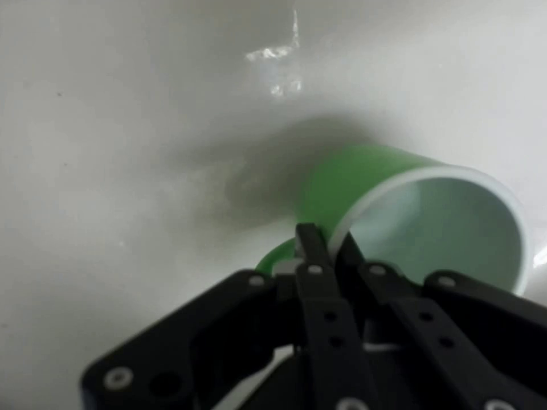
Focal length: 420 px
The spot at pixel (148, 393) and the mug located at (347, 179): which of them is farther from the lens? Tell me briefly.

The mug located at (347, 179) is the farther one.

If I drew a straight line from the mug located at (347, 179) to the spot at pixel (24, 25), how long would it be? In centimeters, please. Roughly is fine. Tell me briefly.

Just about 16 cm.

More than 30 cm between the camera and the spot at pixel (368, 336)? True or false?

false

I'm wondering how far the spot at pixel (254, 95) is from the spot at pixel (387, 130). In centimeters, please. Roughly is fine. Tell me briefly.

I'd say 7 cm.

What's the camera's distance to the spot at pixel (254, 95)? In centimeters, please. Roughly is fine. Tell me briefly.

I'd say 21 cm.

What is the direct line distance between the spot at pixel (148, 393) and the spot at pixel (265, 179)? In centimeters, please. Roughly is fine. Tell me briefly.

My estimate is 16 cm.

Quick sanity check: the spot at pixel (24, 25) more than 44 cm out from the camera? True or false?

false

